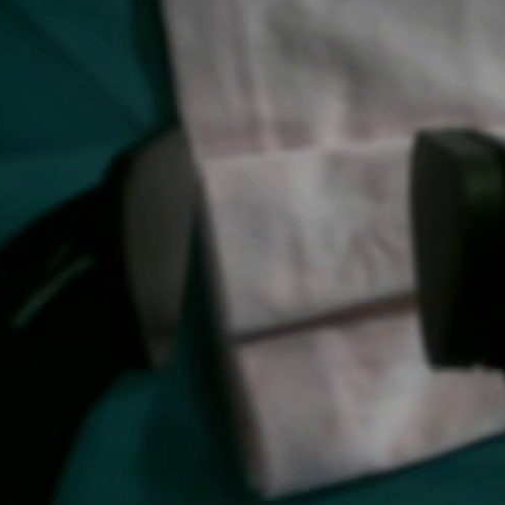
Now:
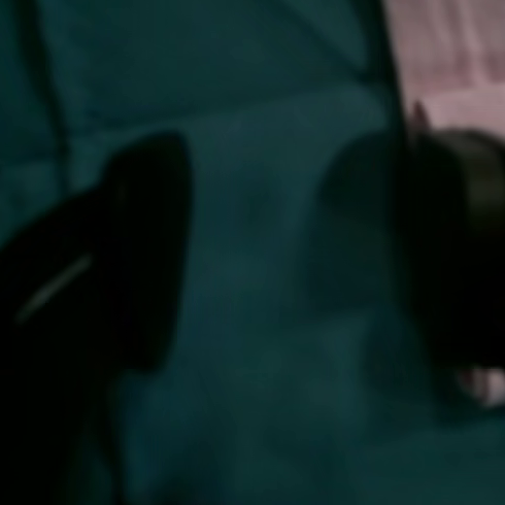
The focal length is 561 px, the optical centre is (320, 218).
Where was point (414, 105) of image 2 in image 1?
[199, 167]
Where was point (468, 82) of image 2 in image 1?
[258, 147]
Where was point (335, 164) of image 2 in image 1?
hidden
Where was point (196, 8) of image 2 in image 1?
out of view
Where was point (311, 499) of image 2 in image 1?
out of view
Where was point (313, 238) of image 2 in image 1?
hidden
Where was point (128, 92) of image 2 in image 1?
out of view
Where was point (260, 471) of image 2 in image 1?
out of view
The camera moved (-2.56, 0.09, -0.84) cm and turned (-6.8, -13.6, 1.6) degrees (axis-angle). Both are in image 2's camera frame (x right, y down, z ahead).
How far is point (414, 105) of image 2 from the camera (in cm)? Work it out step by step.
Same point in image 1: (199, 167)
Lens distortion: small
Corrected for the turn = (199, 167) rotated by (6.8, 13.6, -1.6) degrees = (331, 102)
Parallax in x = 331 - 414 = -83 px
Pixels from centre = 331 - 320 = 11 px
Depth = (focal length · move right - pixels from centre · move ahead) / parallax = (561 · (-2.56) - 11 · (-0.84)) / (-83) = (-1436.16 - (-9.24)) / (-83) = -1426.92 / (-83) = 17.2 cm
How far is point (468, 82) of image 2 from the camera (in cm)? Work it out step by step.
Same point in image 1: (258, 147)
Lens distortion: small
Corrected for the turn = (258, 147) rotated by (6.8, 13.6, -1.6) degrees = (389, 77)
Parallax in x = 389 - 468 = -79 px
Pixels from centre = 389 - 320 = 69 px
Depth = (focal length · move right - pixels from centre · move ahead) / parallax = (561 · (-2.56) - 69 · (-0.84)) / (-79) = (-1436.16 - (-57.96)) / (-79) = -1378.2 / (-79) = 17.4 cm
